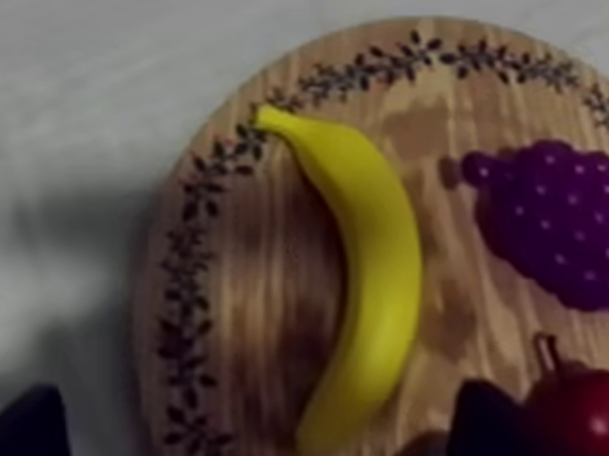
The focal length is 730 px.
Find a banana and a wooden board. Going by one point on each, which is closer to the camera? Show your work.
Banana: pixel (343, 166), depth ≈ 29.9 cm
Wooden board: pixel (448, 87), depth ≈ 33.9 cm
Compare the depths: 29.9 < 33.9
Closer to the camera: banana
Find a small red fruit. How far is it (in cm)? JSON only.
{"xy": [579, 406], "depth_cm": 28.7}
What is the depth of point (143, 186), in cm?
31.3
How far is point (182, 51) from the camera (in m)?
0.326
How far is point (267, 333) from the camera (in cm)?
30.8
